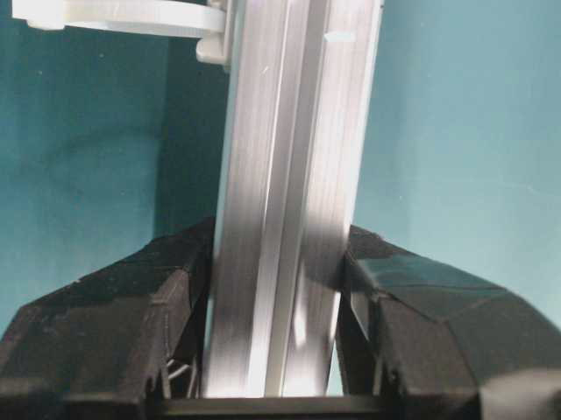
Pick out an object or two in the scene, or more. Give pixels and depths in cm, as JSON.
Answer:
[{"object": "large metal rail", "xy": [290, 201], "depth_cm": 11.9}]

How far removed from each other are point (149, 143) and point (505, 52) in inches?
4.30

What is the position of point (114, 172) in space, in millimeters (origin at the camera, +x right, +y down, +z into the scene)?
(-45, -10, 160)

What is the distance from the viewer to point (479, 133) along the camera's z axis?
172 millimetres

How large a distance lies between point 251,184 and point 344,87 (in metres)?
0.028

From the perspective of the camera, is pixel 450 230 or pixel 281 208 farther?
pixel 450 230

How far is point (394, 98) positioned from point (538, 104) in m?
0.045

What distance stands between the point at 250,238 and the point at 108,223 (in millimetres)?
62

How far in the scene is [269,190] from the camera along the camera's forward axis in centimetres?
11.8

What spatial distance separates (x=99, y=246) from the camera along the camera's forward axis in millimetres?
166

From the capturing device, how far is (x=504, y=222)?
17.3 cm

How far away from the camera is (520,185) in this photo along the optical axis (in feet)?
0.565

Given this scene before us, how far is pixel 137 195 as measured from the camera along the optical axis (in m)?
0.162

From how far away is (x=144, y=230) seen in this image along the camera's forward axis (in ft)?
0.549

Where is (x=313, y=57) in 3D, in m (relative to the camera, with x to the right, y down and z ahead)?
(0.009, -0.031, 0.115)

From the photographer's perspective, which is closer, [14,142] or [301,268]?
[301,268]

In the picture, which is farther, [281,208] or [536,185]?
[536,185]

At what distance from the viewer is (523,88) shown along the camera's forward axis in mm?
169
